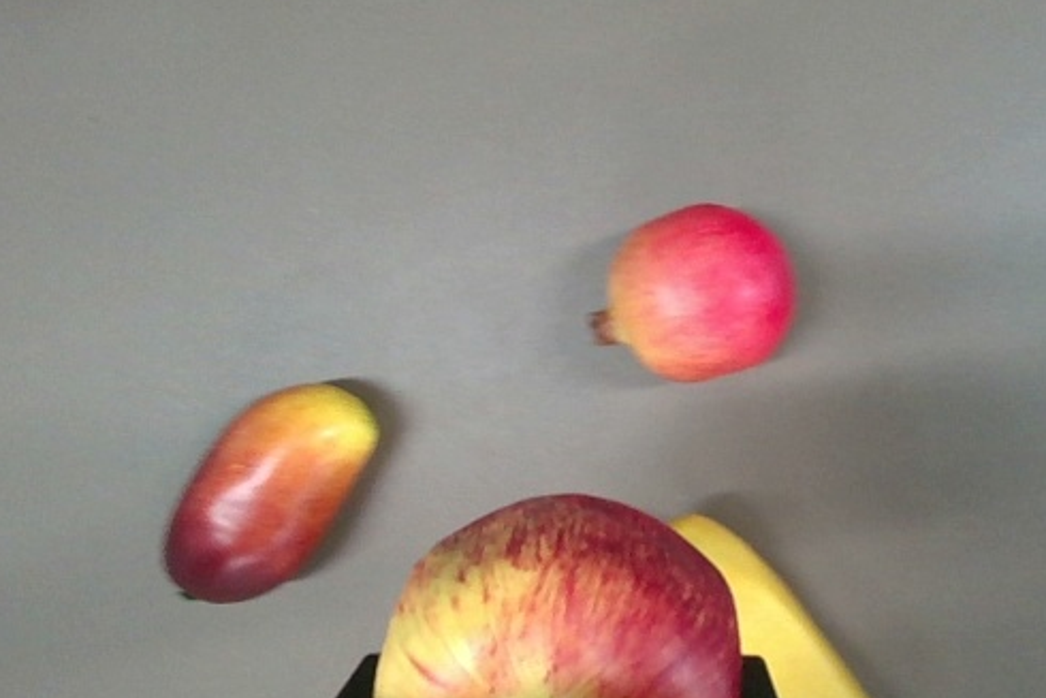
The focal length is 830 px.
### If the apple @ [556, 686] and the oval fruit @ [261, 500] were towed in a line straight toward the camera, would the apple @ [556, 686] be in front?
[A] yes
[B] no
[A] yes

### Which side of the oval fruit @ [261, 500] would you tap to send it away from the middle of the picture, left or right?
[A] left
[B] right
[B] right

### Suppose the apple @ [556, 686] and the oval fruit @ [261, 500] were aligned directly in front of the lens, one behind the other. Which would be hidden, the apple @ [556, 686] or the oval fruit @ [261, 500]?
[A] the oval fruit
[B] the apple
[A] the oval fruit

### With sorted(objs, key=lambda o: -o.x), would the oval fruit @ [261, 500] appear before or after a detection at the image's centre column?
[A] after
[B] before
[A] after

